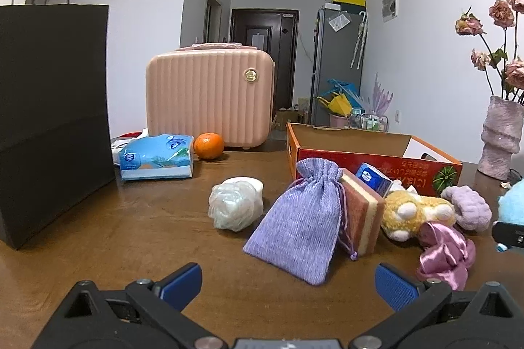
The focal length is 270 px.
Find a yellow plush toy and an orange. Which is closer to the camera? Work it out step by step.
Yellow plush toy: pixel (414, 213), depth ≈ 29.9 cm
Orange: pixel (208, 145), depth ≈ 53.4 cm
Compare the depths: 29.9 < 53.4
Answer: yellow plush toy
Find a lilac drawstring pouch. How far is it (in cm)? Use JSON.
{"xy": [302, 224], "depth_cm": 26.3}
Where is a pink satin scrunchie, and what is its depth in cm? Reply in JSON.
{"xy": [445, 255], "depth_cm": 21.5}
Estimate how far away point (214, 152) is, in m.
0.546
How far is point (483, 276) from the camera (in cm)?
26.2
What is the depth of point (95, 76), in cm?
32.8
